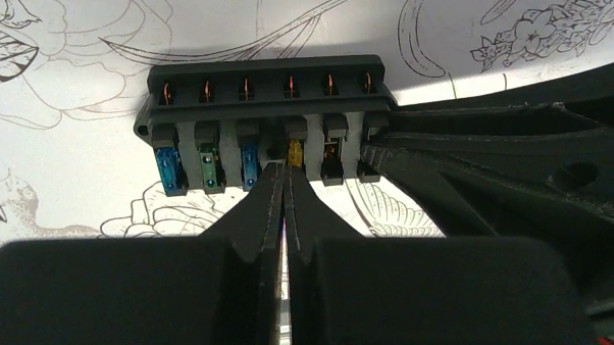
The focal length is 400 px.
What lateral offset separates the yellow fuse at 295,152 from the gripper's fingertips? Give it in centimetres. Roughly is fine.
right: 1 cm
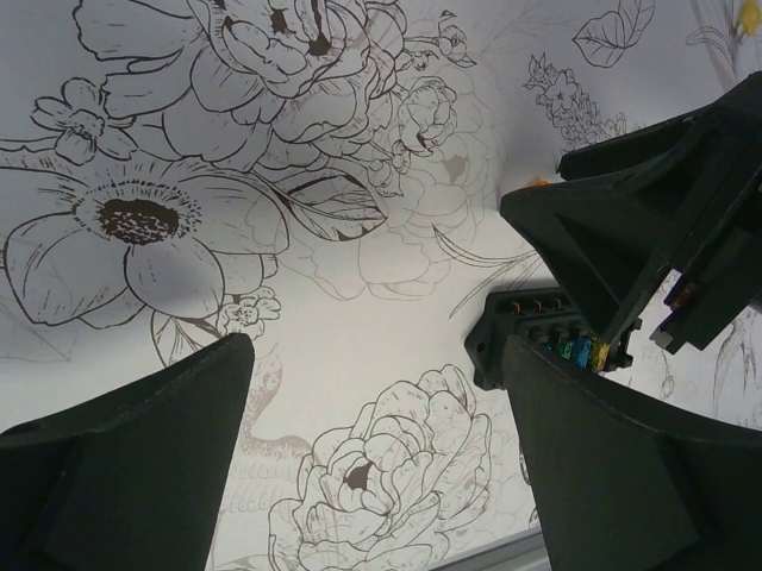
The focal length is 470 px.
What lateral offset separates the yellow fuse at 597,353 from the gripper's fingertips? Give it in centimetres. Roughly is fine.
right: 12 cm
